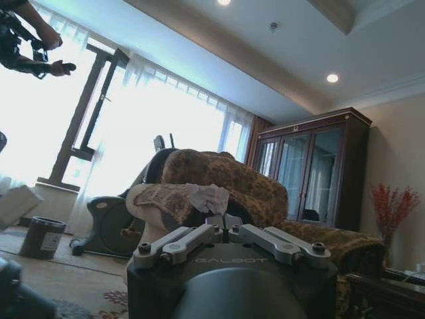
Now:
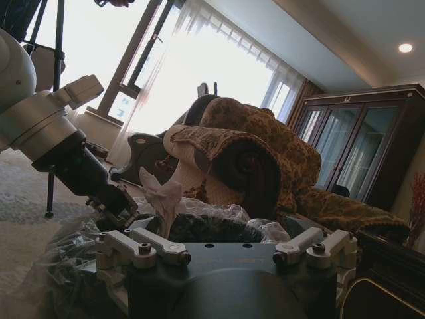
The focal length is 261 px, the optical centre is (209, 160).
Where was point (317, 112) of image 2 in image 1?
[271, 144]
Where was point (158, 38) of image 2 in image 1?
[106, 99]
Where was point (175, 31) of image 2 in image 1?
[122, 89]
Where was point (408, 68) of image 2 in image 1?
[338, 94]
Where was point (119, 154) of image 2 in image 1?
[80, 223]
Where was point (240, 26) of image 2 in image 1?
[185, 76]
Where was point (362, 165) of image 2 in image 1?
[322, 187]
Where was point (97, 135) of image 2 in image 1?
[52, 207]
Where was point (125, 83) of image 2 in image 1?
[77, 146]
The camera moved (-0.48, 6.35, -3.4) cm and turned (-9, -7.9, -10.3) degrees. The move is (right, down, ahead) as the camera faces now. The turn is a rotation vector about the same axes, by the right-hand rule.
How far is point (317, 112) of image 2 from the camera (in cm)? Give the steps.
Same point in image 1: (271, 144)
Lens distortion: small
Corrected for the turn = (271, 144) rotated by (9, 7.9, 10.3) degrees = (318, 116)
Shift in y = 116 - 112 = 4 px, too small to triangulate
Depth: about 357.9 cm
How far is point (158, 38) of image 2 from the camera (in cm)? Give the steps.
Same point in image 1: (106, 99)
Lens distortion: small
Corrected for the turn = (106, 99) rotated by (9, 7.9, 10.3) degrees = (157, 43)
Shift in y = 43 - 38 = 5 px, too small to triangulate
Depth: about 307.8 cm
